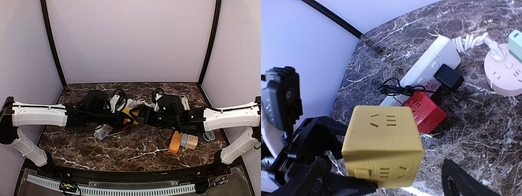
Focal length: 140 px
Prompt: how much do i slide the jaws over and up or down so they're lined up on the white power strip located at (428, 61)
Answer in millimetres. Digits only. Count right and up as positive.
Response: [+74, +43]

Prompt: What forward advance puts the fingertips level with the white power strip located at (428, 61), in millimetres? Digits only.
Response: 190

